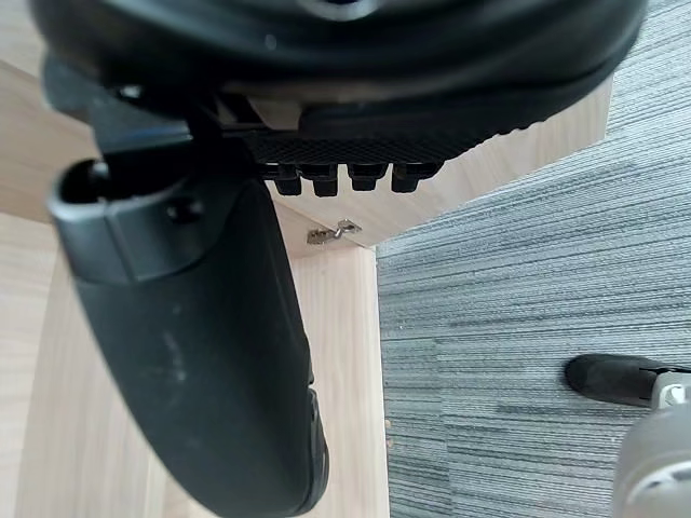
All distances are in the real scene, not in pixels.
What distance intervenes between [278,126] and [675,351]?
64.1cm

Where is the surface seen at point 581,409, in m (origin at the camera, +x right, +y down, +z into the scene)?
(0.359, 0.233, 0.507)

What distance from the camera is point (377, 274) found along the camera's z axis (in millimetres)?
750

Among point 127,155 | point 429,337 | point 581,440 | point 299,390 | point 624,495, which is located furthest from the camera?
point 429,337

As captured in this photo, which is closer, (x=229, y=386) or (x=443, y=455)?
(x=229, y=386)

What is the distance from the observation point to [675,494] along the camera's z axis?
176mm

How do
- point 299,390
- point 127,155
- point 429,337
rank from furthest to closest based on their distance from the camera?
point 429,337 → point 299,390 → point 127,155

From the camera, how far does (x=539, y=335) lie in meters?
0.556

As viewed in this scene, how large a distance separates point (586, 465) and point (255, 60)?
0.669m

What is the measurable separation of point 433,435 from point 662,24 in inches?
32.65

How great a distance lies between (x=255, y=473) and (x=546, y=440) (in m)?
0.616

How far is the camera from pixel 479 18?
0.041 meters

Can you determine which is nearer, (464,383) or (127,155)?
(127,155)

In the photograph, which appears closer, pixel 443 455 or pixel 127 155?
pixel 127 155

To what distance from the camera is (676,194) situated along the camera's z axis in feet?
1.620

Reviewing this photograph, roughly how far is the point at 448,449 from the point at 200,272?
67.9 cm

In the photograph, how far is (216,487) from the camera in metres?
0.064

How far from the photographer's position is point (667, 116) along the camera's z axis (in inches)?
20.43

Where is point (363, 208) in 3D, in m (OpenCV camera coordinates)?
(0.022, -0.088, 0.564)

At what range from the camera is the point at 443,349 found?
2.092 feet

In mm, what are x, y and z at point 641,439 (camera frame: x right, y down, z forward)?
(225, 139, 248)

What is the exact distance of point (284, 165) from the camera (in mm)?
83

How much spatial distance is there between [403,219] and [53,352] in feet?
1.849
